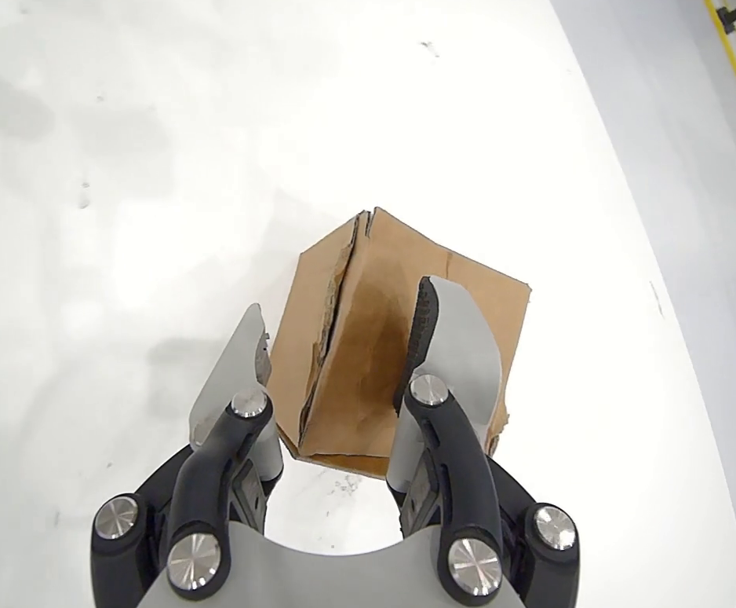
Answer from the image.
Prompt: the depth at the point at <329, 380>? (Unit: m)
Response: 0.115 m

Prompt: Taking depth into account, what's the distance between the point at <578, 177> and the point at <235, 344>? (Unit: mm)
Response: 288 mm

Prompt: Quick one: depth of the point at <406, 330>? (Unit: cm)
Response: 12.7 cm

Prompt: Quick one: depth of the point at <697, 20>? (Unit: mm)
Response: 1532 mm

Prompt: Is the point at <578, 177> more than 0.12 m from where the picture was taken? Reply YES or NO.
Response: YES

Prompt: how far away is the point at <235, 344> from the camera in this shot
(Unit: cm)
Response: 10.6 cm

